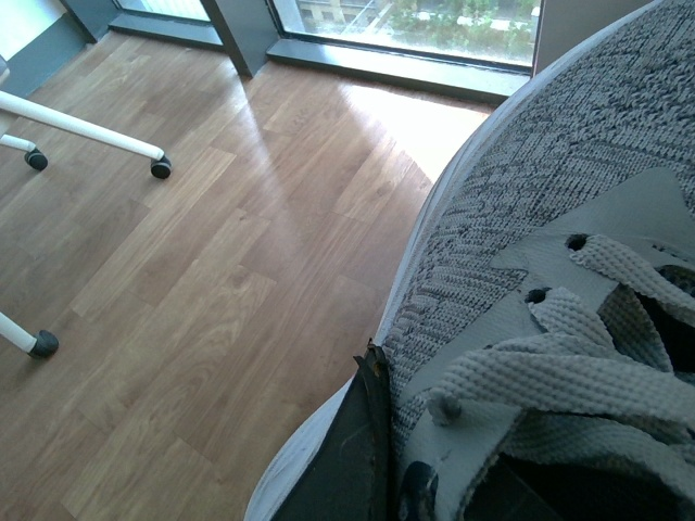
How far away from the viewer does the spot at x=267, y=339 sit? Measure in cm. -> 79.4 centimetres
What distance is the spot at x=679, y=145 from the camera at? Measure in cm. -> 8.7 centimetres
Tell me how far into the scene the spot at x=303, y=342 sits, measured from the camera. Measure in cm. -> 76.9 centimetres
